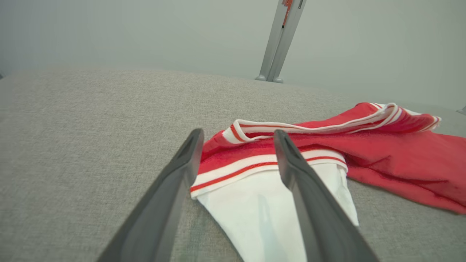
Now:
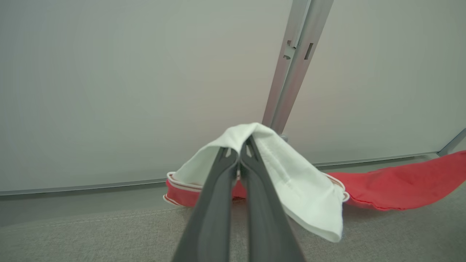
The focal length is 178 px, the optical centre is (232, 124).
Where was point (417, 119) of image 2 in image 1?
[396, 75]
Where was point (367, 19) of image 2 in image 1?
out of view
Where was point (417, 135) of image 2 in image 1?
[399, 94]
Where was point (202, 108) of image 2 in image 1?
[216, 38]
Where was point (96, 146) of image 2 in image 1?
[137, 63]
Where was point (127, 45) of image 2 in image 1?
out of view
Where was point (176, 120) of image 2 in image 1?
[196, 47]
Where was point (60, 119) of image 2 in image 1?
[116, 37]
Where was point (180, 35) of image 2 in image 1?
out of view
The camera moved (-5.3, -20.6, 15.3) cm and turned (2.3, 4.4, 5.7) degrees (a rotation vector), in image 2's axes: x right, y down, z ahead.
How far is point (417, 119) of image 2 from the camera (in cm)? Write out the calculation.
Match in image 1: (396, 75)
Lens distortion: too large to triangulate
Depth ~ 56.4 cm
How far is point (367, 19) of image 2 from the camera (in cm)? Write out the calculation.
Match in image 1: out of view, so can't triangulate
Depth ~ 34.5 cm
